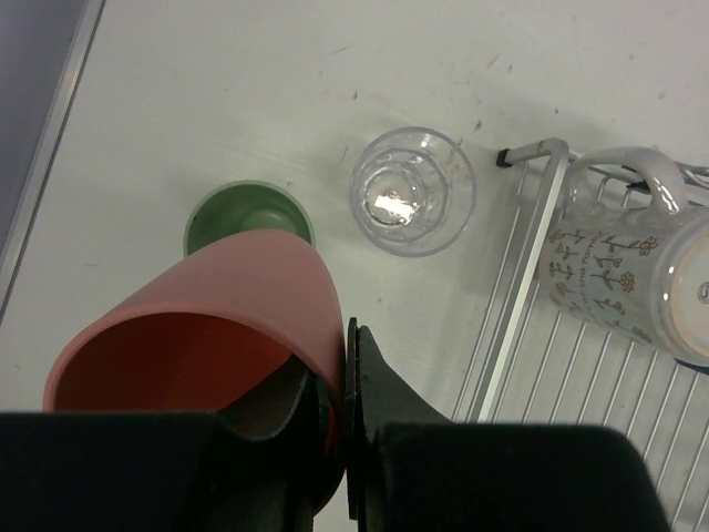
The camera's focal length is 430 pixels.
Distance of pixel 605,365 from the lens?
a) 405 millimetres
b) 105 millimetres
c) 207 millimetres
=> a) 405 millimetres
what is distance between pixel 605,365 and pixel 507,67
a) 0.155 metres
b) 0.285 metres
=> b) 0.285 metres
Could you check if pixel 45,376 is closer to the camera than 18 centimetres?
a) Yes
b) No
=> b) No
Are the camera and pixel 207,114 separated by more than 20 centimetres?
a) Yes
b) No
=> a) Yes
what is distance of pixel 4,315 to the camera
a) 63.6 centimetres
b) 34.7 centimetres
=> b) 34.7 centimetres
